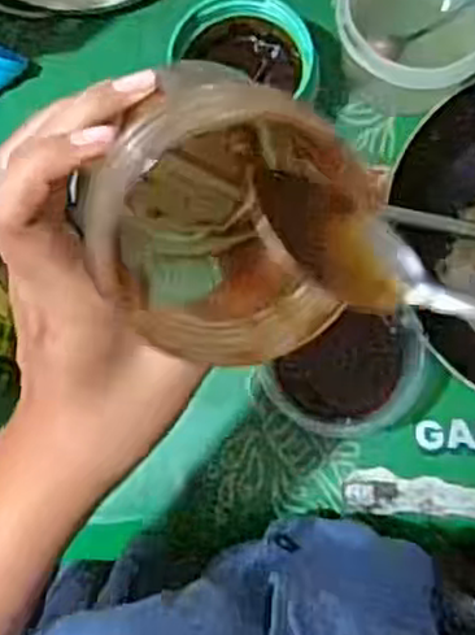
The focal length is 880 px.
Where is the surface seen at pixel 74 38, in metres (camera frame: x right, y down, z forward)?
(-0.124, -0.212, 0.646)

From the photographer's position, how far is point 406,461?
0.590 metres

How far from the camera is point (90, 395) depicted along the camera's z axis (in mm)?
325

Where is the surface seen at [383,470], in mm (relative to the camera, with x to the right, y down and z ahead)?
(93, 94, 590)

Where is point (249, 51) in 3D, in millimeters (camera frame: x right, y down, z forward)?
(9, -188, 603)

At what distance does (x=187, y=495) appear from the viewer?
59.2cm

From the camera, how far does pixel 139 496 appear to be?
1.938 feet

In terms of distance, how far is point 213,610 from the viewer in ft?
1.143

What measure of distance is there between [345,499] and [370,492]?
0.016 m

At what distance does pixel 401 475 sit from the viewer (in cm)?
58.9

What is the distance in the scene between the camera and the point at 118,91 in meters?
0.287

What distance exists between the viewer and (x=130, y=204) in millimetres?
344

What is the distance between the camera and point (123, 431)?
336mm

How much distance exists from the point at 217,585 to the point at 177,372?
95 millimetres
